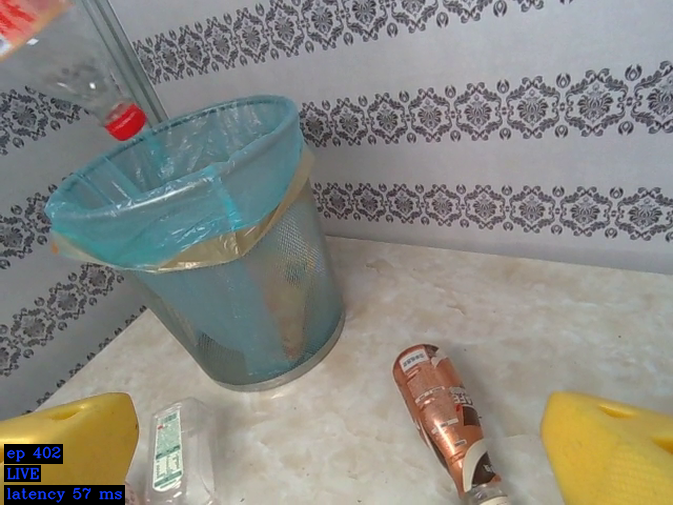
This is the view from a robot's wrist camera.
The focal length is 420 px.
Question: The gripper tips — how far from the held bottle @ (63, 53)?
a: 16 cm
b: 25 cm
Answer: b

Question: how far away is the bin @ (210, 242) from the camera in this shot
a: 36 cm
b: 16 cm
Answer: a

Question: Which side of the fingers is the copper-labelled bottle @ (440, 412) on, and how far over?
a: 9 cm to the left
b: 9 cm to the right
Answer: b

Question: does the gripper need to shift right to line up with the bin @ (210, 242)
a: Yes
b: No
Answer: b

